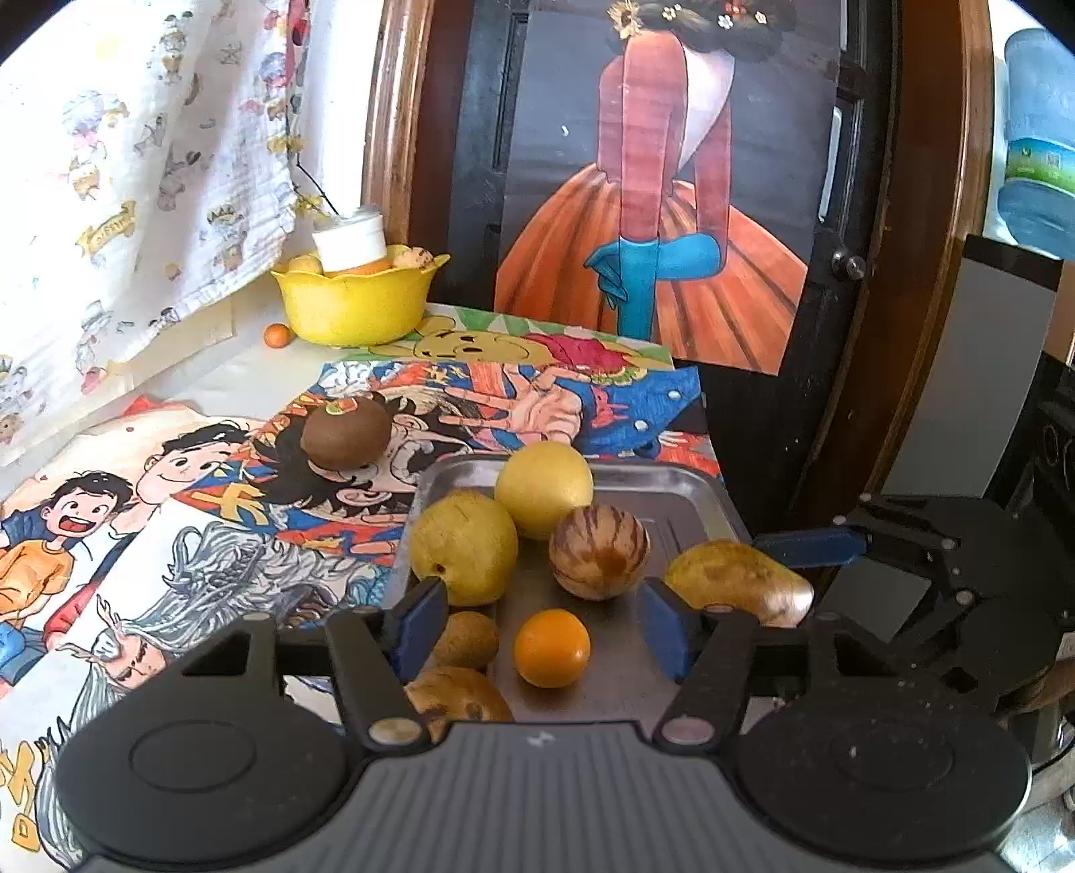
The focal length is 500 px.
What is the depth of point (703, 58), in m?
0.644
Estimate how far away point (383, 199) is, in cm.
61.2
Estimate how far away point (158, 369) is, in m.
0.374
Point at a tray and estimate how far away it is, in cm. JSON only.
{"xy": [684, 508], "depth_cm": 33.5}
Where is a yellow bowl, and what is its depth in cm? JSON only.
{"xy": [341, 310], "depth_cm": 49.4}
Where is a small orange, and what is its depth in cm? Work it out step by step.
Position in the image: (550, 650)
Edge pixels: (513, 648), (590, 648)
Size in pixels = 590 - 513 = 77 px
Physical size: about 3.3 cm
Distance from the camera = focal length * physical size / size in pixels = 500 * 3.3 / 77 = 21.4 cm
